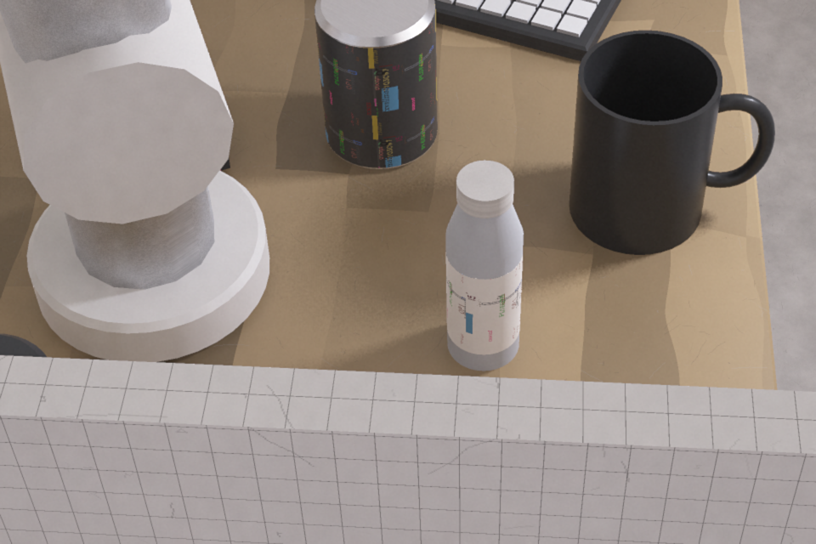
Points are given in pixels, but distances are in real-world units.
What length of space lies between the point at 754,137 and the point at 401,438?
1963 millimetres

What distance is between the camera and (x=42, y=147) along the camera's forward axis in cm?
78.2

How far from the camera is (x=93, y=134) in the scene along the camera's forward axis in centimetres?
78.6

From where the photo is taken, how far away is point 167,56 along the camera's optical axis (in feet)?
2.545

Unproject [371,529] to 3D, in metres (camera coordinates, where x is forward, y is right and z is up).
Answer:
(0.442, -0.010, -0.073)

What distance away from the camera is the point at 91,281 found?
90.9cm

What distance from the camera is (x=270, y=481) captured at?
42.8cm

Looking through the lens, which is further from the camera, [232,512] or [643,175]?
[643,175]

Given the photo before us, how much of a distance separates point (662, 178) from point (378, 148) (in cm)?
18.9

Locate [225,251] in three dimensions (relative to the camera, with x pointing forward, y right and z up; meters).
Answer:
(0.922, -0.108, 0.012)

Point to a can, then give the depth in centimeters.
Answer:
[378, 79], 95.2 centimeters

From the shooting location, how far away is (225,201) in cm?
94.9

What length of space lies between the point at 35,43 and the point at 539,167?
363 mm

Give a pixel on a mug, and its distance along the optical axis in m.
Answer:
(646, 161), 0.899 m

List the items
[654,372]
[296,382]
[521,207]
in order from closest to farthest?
[296,382] → [654,372] → [521,207]

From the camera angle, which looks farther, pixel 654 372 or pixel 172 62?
pixel 654 372

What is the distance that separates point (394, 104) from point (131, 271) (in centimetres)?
19.7

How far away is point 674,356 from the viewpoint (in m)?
0.905

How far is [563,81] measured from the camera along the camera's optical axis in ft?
3.499
